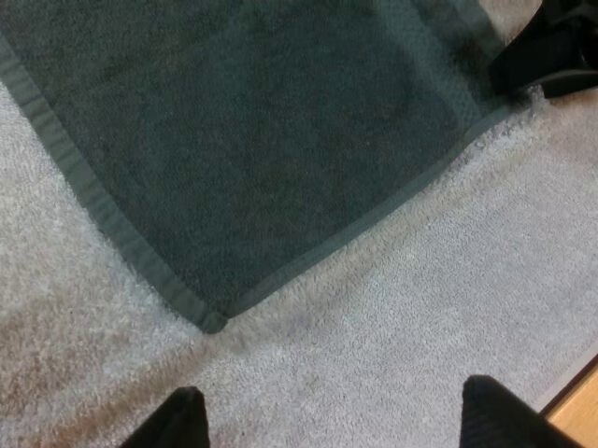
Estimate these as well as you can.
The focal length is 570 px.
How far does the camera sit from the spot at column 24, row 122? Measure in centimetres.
26.7
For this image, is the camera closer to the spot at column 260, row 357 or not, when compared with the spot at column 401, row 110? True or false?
true
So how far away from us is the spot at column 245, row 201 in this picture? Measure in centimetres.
29.6
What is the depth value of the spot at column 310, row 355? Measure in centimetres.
29.4
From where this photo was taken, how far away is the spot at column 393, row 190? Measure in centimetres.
32.7
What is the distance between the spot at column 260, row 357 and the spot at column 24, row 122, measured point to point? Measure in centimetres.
15.8
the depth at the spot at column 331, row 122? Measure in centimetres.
32.0
